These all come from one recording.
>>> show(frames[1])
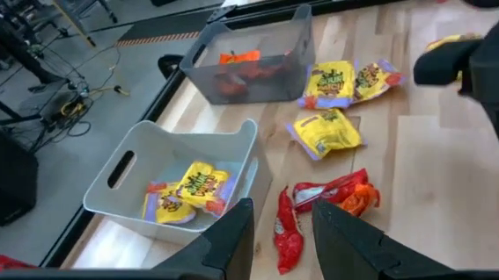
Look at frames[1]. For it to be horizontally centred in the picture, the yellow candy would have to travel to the right.
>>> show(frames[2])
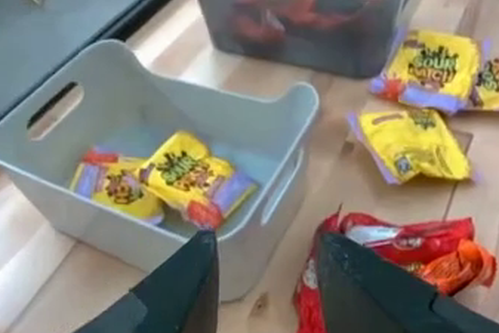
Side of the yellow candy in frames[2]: right.
